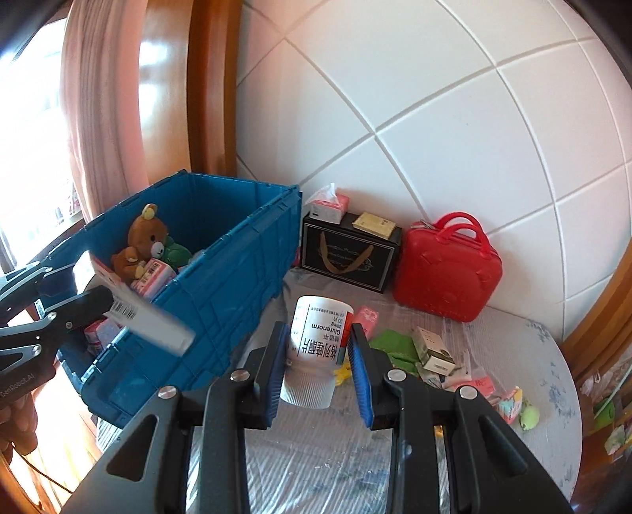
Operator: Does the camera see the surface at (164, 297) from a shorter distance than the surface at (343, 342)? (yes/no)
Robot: No.
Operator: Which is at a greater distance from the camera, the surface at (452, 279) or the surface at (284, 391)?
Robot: The surface at (452, 279).
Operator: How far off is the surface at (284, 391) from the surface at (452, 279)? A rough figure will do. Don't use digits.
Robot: Fifty-eight centimetres.
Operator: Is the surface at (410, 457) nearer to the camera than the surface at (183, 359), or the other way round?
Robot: The surface at (410, 457).
